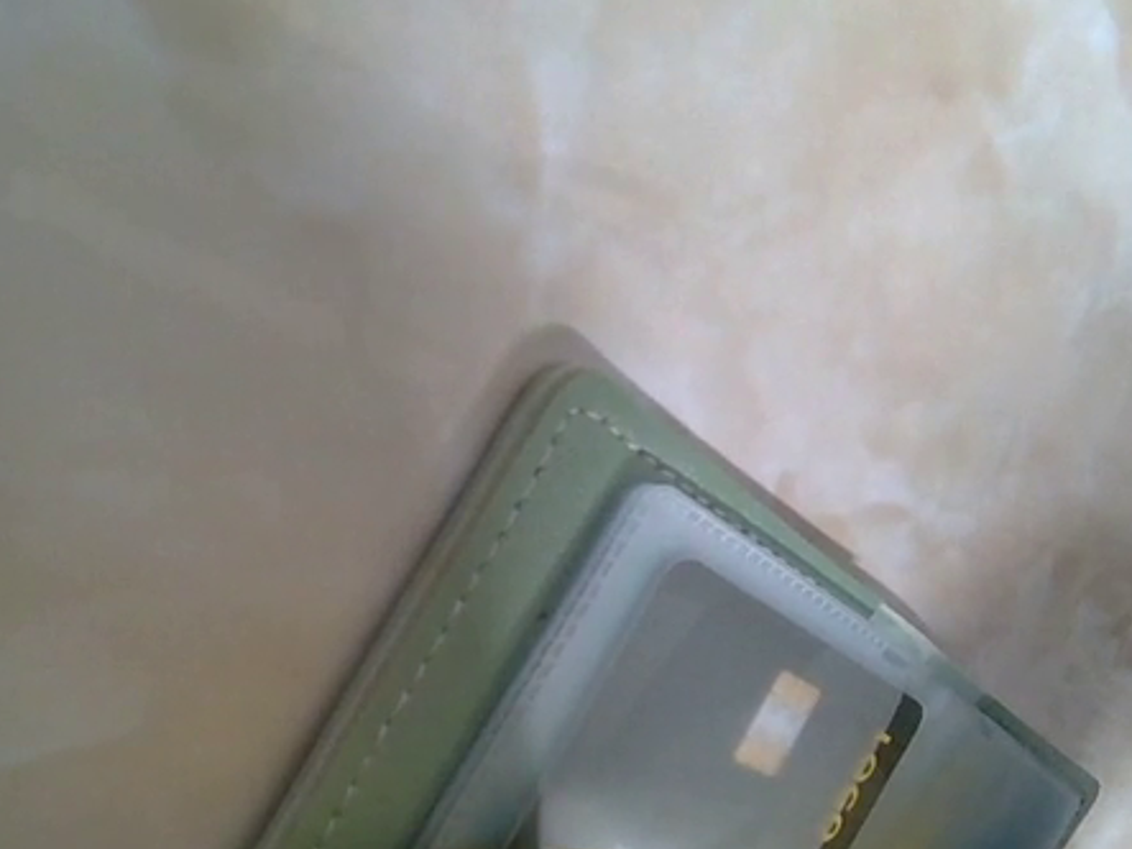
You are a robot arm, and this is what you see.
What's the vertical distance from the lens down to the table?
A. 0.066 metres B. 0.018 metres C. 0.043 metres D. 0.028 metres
A. 0.066 metres

